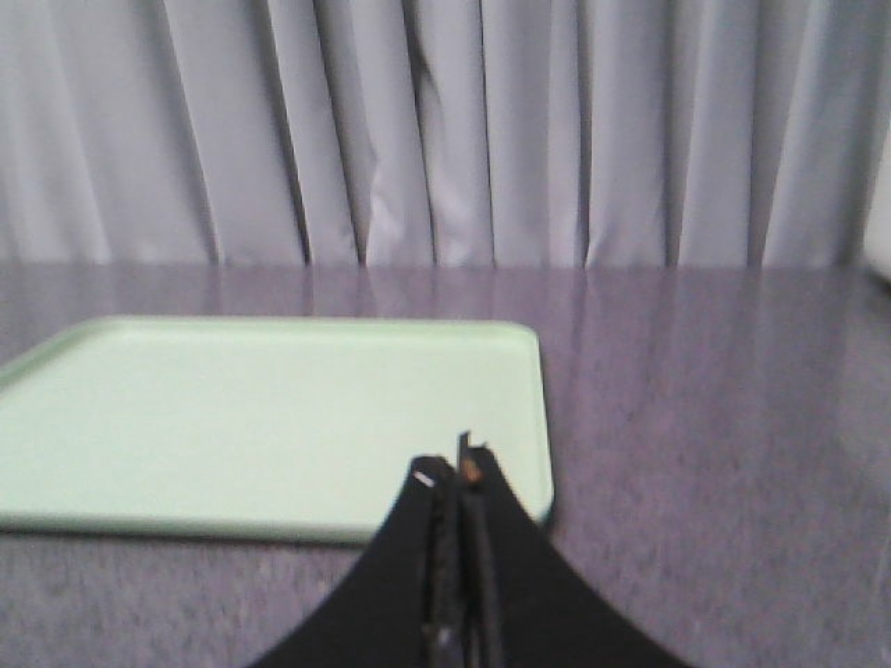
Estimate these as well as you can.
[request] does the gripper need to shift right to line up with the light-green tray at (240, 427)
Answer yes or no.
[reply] No.
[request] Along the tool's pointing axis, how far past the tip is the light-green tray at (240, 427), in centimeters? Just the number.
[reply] 26.9
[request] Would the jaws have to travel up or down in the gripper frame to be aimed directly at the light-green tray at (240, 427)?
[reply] down
